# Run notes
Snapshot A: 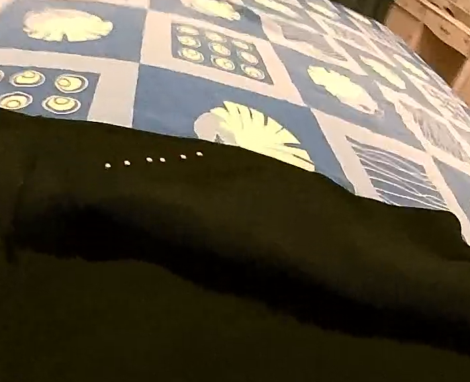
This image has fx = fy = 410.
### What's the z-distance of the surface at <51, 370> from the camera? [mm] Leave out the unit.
165

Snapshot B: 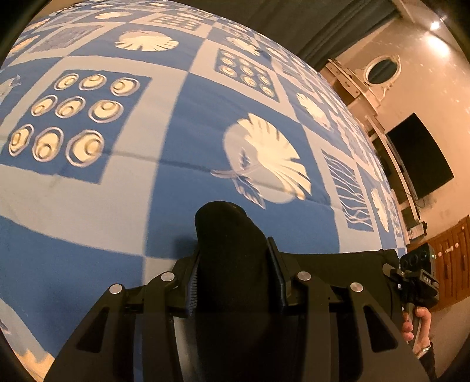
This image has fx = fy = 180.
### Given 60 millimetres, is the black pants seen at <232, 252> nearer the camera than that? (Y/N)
N

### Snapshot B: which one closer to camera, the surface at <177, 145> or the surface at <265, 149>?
surface at <177, 145>

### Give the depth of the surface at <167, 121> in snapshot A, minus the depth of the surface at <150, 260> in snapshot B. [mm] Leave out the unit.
287

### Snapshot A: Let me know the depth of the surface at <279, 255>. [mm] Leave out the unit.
262

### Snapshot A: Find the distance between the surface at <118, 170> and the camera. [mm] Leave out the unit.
287

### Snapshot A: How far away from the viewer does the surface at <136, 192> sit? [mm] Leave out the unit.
245

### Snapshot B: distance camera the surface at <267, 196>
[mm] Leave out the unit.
189

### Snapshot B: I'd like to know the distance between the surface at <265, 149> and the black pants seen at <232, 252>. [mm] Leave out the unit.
162

